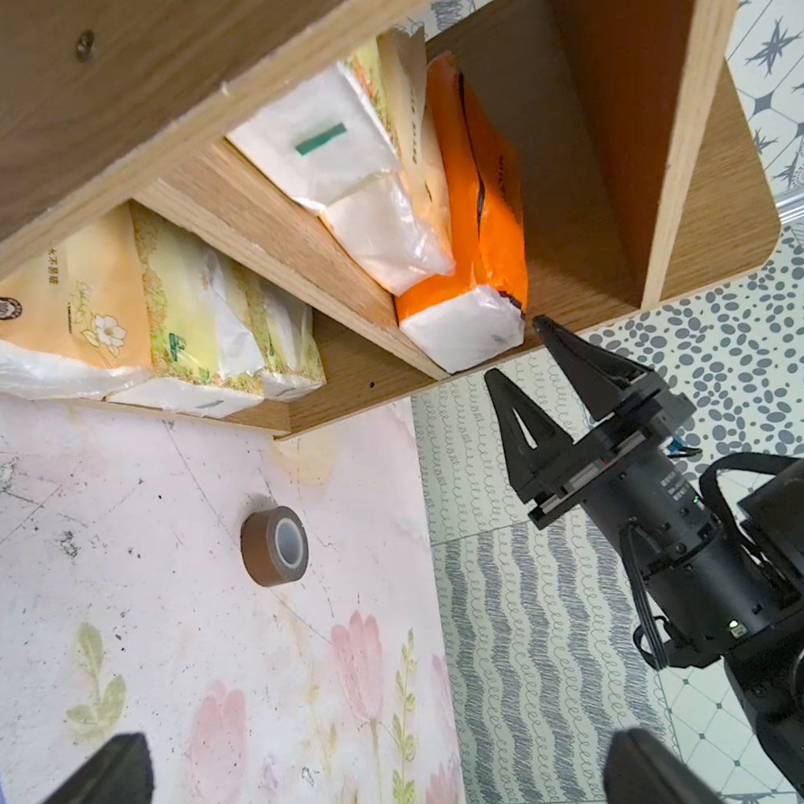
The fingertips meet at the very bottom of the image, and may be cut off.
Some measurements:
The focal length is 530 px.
the grey tape roll sideways correction: 3.1 inches left.
